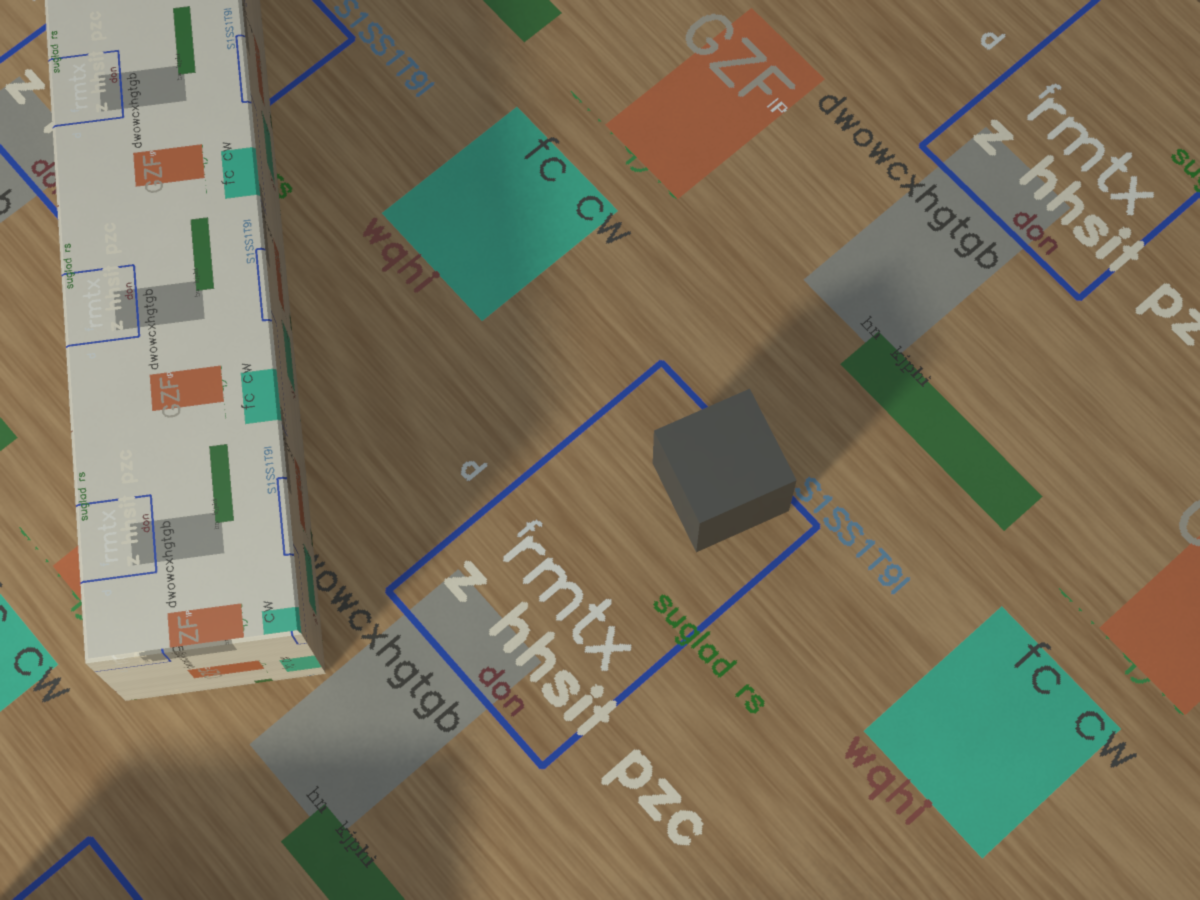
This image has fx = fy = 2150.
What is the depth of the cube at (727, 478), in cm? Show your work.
Real span ≈ 3.2 cm
Endpoints: (697, 411), (749, 528)
Span in pixels = √((749 − 697)² + (528 − 411)²) = 128 px
Depth = focal length × real span / span in pixels = 2150 × 3.2 / 128 = 53.8 cm
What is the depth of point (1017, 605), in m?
0.516
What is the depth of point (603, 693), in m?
0.511
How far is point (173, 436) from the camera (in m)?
0.488
